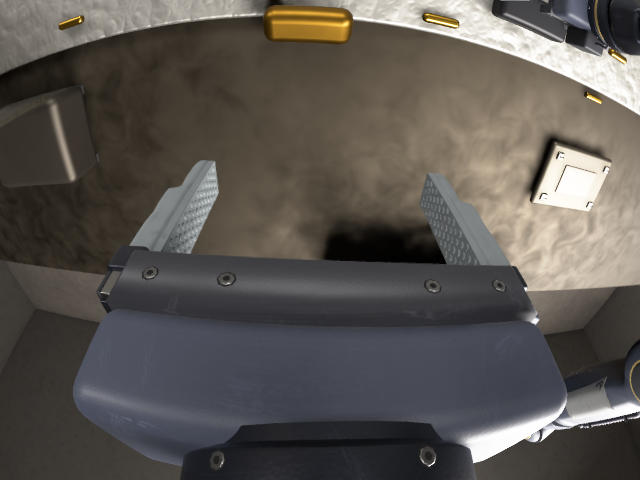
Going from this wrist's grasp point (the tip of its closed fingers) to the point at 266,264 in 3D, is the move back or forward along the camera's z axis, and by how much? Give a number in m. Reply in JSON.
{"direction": "back", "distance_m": 0.084}

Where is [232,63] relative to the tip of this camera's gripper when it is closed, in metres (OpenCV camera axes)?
(-0.121, -0.212, 0.212)

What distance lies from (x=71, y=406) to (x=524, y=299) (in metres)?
2.508

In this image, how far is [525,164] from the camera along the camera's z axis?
46.4cm

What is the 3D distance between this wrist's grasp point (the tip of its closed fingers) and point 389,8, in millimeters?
317

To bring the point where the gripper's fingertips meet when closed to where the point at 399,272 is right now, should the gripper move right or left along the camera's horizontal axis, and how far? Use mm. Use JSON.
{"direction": "right", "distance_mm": 19}

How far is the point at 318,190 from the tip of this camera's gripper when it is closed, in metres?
0.349

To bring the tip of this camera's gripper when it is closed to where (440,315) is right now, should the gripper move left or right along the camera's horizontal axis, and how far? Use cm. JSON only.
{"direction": "right", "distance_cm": 2.7}

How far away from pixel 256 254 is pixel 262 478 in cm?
57.2

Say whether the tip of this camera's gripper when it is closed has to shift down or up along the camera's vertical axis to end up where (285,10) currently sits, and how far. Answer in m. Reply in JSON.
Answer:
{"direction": "up", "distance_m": 0.235}

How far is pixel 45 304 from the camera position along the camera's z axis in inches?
76.51

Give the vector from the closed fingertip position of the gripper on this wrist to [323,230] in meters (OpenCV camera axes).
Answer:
(0.005, 0.014, 0.397)

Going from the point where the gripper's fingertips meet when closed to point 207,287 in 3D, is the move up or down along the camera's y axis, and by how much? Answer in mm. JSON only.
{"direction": "down", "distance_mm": 42}

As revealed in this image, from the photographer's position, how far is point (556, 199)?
0.482 metres

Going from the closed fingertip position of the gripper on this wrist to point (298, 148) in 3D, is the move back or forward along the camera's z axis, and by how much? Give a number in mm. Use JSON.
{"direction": "forward", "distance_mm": 298}

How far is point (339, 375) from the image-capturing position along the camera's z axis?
0.177 ft

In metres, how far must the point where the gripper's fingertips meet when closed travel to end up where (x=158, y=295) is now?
0.112

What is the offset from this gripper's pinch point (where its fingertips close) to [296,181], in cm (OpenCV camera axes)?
(-3.8, -6.3, 33.4)

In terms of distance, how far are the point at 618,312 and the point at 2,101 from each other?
366.0 cm

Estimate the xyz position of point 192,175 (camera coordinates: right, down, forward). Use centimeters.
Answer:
(-6.0, -3.0, 13.7)
